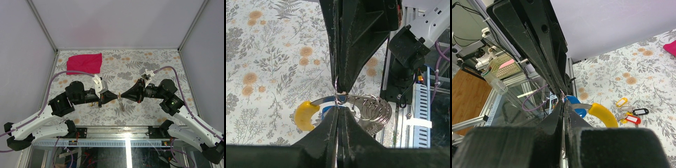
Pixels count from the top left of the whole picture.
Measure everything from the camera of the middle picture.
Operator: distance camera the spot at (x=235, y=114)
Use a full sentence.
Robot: In this image, the depth of the spot at (x=235, y=114) is roughly 0.506 m.
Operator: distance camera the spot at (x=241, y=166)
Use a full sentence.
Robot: In this image, the depth of the spot at (x=241, y=166) is roughly 0.032 m.
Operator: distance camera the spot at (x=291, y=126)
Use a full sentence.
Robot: In this image, the depth of the spot at (x=291, y=126) is roughly 0.488 m.
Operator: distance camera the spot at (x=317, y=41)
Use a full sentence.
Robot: In this image, the depth of the spot at (x=317, y=41) is roughly 0.644 m.
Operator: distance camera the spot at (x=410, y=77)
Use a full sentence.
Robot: In this image, the depth of the spot at (x=410, y=77) is roughly 0.536 m.
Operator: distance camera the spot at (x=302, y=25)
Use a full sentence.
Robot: In this image, the depth of the spot at (x=302, y=25) is roughly 0.685 m.
